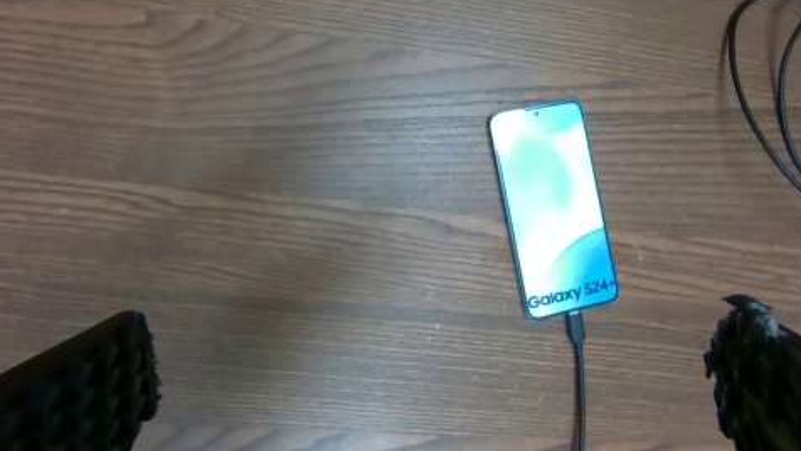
| depth at the phone | 41.5cm |
| object width the phone | 7.4cm |
| the phone actual length | 15.7cm |
